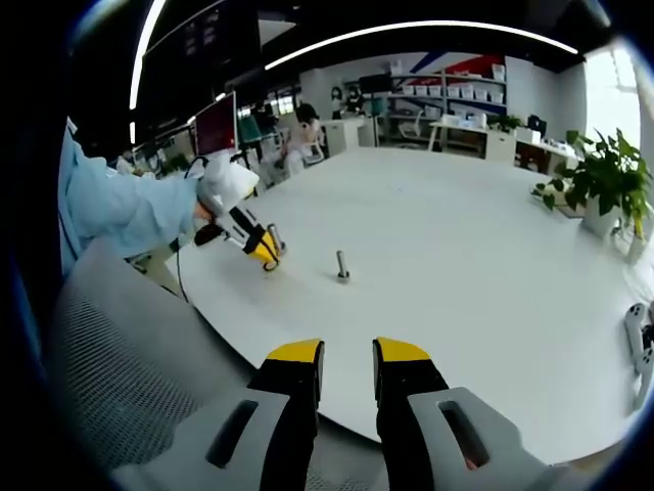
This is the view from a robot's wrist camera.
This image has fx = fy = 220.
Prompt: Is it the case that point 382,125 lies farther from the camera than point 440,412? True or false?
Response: true

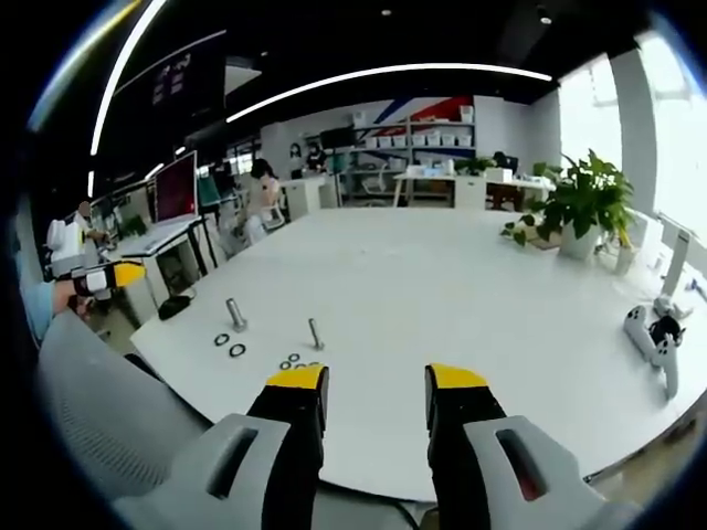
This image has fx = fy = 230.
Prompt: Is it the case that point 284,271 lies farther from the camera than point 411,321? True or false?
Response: true

